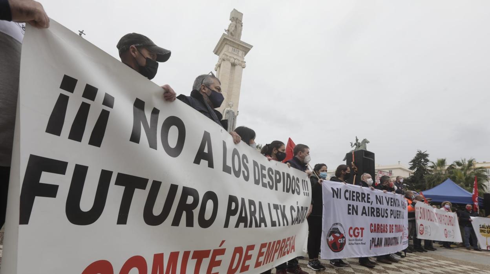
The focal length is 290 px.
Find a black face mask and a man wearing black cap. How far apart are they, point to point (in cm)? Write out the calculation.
Black face mask: pixel (148, 68), depth ≈ 139.5 cm
Man wearing black cap: pixel (144, 57), depth ≈ 137.9 cm
Offset across the image ≈ 4.7 cm
Depth offset = 139.5 - 137.9 = 1.6 cm
Distance = sqrt(offset across the image^2 + depth offset^2) = sqrt(4.7^2 + 1.6^2) = 5.0 cm
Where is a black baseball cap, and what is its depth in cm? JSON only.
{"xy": [143, 43], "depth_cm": 138.2}
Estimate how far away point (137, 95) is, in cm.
117.5
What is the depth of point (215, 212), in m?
1.354
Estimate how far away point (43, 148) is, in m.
0.902
